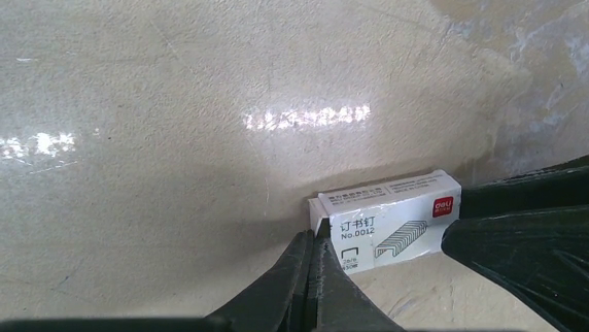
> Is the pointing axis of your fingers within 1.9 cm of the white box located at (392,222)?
no
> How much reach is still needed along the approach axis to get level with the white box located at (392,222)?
8 mm forward.
